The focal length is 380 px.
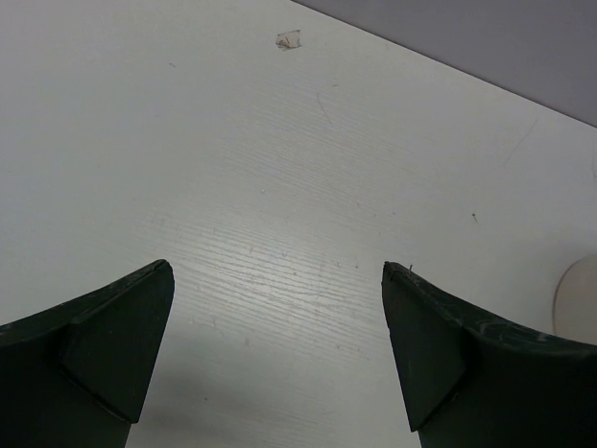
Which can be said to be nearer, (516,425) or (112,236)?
(516,425)

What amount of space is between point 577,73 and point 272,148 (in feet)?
1.08

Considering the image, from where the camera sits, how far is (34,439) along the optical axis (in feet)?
0.23

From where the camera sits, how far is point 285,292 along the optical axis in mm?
328

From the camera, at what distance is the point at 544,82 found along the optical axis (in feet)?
1.37

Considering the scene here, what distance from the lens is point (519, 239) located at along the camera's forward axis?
393mm

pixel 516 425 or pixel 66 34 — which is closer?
pixel 516 425

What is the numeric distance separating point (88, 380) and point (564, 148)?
51.5 cm

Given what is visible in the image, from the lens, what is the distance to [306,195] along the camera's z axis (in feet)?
1.17

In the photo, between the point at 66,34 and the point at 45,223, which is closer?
the point at 45,223

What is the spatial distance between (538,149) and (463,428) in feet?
1.44

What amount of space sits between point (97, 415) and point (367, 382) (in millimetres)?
271

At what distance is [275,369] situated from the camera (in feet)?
1.02

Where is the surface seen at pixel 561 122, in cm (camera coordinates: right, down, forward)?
(30.8, -11.9, 44.6)

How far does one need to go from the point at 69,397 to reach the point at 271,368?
0.25 meters

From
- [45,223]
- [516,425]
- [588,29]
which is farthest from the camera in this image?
[588,29]

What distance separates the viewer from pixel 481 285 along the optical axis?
1.213ft

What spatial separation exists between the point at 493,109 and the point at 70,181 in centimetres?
44.1

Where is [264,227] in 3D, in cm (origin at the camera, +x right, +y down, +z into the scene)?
(-3.1, 0.4, 34.0)

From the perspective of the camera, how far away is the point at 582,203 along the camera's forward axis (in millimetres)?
422

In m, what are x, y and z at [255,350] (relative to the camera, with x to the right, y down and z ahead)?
(-0.035, 0.105, 0.310)

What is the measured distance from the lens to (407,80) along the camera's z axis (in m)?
0.41

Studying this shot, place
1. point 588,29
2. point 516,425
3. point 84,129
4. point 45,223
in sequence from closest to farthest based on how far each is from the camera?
point 516,425 → point 45,223 → point 84,129 → point 588,29
